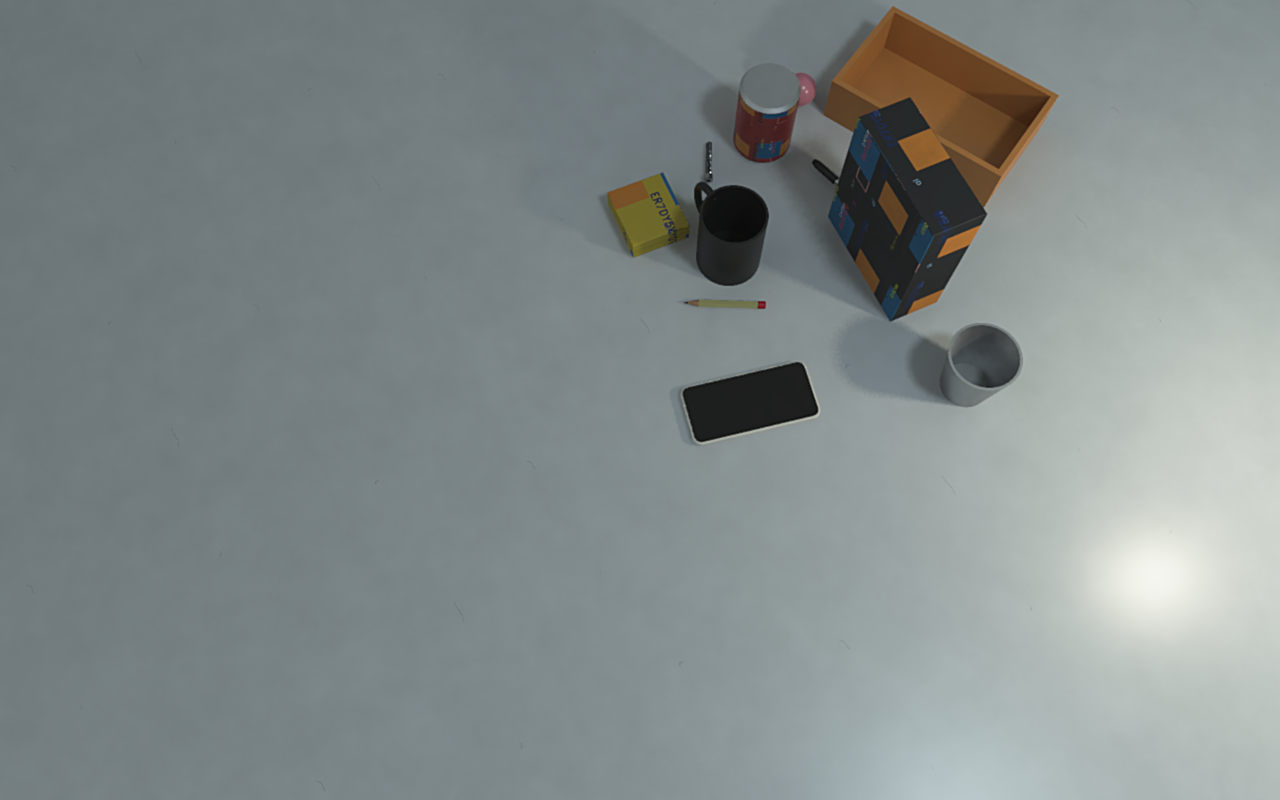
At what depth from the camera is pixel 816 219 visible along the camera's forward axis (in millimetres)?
1277

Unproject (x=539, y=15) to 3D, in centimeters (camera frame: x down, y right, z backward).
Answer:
(-52.8, -13.8, -139.9)

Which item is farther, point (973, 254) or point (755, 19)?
point (755, 19)

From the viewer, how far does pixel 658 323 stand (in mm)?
1227

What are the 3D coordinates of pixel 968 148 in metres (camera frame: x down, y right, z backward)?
(-0.324, 0.423, -1.310)

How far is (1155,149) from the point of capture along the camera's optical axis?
1.310m

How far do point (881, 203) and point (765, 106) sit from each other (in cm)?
19.7

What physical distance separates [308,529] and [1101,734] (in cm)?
87.6

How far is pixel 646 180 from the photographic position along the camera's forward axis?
1.266 meters

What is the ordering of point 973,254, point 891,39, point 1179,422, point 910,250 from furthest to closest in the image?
point 891,39, point 973,254, point 1179,422, point 910,250

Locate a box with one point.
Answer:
(648,214)

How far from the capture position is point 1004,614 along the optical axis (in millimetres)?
1097

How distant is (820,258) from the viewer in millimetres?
1257

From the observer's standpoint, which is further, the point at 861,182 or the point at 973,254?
the point at 973,254

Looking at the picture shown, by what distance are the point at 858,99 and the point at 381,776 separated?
95.7 centimetres

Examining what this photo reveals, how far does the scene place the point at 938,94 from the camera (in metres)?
1.341

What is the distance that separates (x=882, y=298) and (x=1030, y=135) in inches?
10.75

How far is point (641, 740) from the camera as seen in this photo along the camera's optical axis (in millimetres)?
1054
